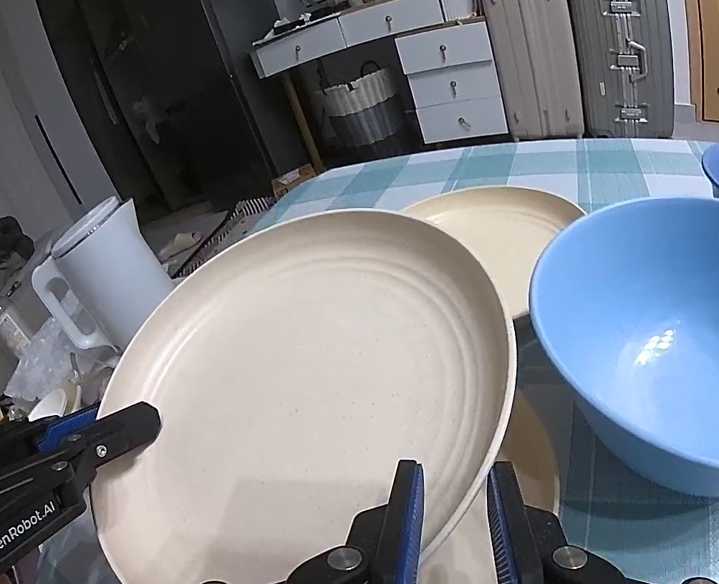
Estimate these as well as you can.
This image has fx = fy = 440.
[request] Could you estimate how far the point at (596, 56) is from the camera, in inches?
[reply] 52.9
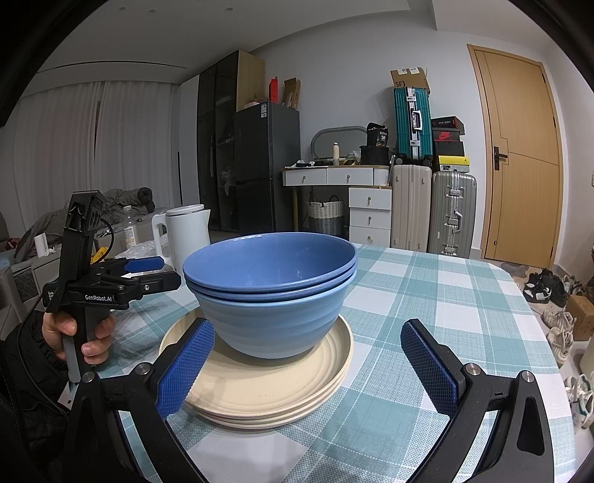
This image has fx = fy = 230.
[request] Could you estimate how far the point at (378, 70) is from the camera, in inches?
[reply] 70.4
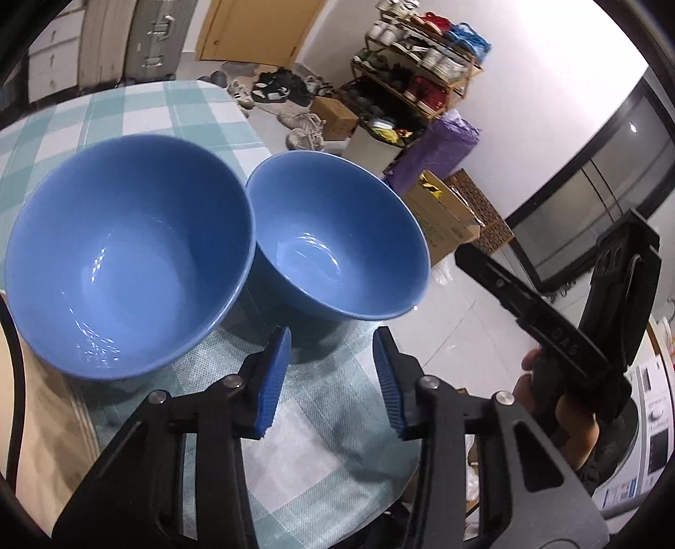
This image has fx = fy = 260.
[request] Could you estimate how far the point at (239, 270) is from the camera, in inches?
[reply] 6.2
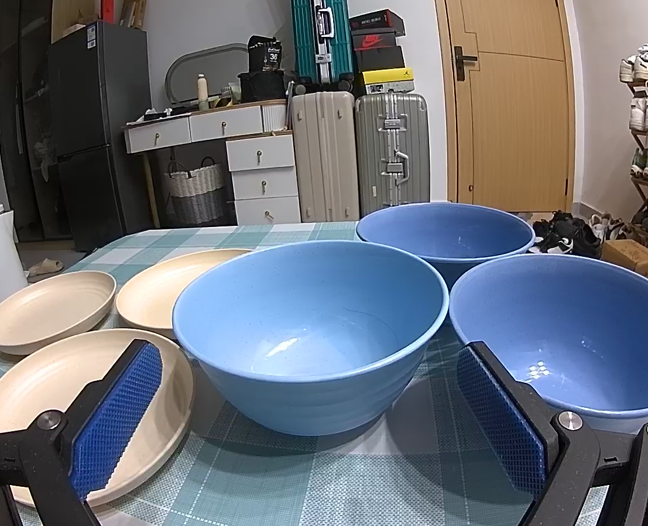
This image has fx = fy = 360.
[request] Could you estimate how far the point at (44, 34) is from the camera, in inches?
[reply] 65.4
